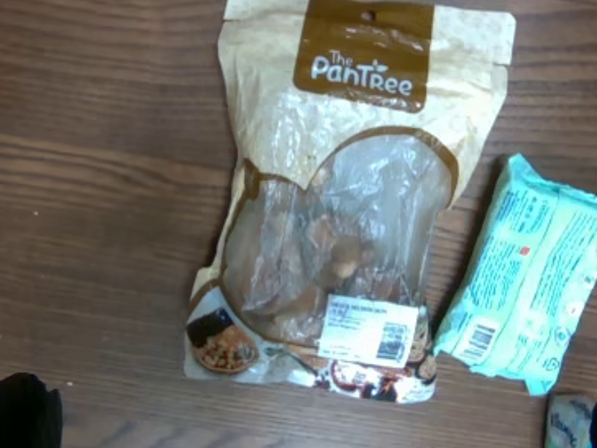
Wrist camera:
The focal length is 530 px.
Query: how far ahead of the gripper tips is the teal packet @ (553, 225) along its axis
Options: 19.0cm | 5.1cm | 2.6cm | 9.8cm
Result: 19.0cm
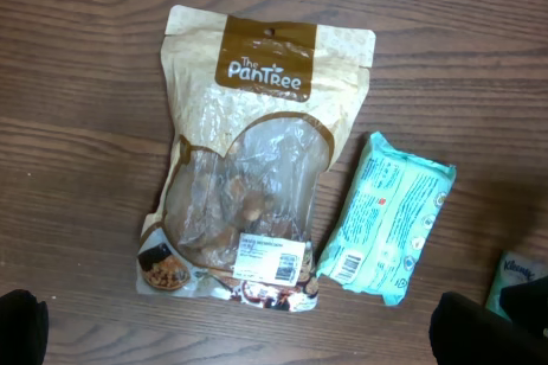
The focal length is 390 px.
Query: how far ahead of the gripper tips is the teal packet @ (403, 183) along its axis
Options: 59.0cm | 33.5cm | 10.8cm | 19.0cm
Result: 19.0cm
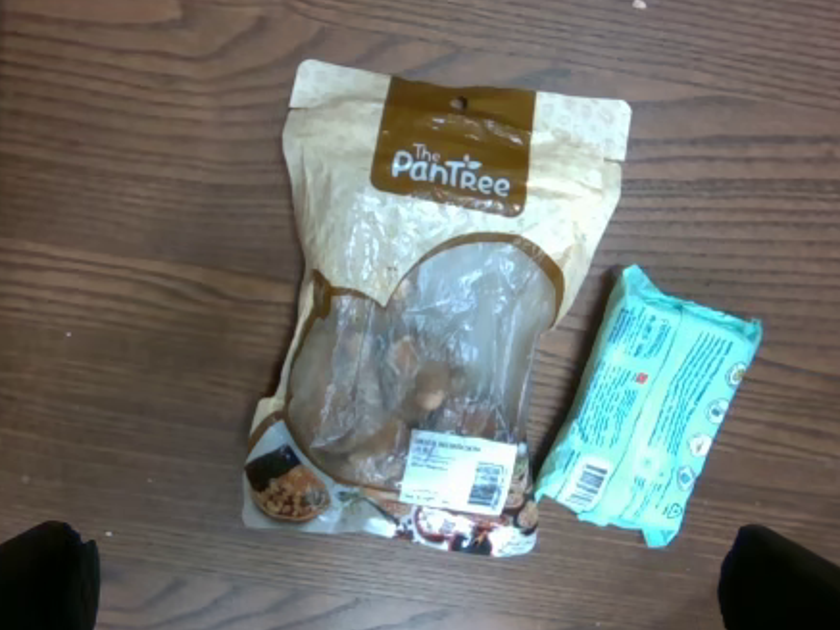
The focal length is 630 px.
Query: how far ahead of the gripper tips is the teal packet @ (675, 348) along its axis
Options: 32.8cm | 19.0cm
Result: 19.0cm
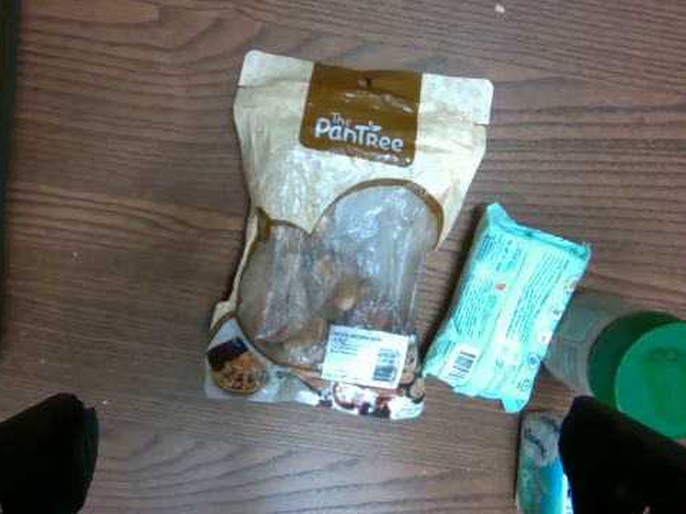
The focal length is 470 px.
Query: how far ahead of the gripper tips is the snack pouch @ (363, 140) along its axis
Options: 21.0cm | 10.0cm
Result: 21.0cm
